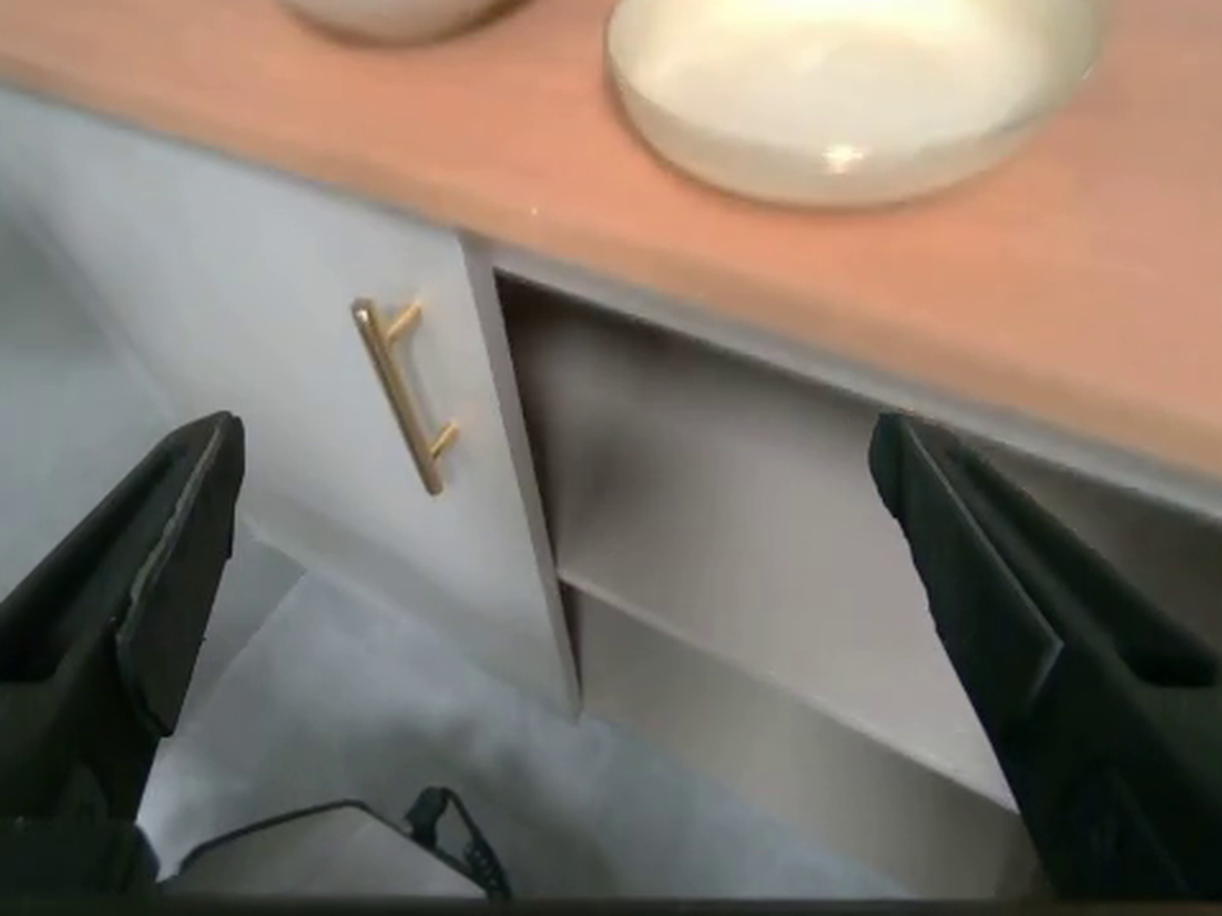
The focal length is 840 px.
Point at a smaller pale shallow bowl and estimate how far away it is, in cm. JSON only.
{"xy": [825, 100], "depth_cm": 28.8}
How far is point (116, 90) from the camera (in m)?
0.38
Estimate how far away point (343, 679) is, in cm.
101.4
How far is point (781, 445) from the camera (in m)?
0.64
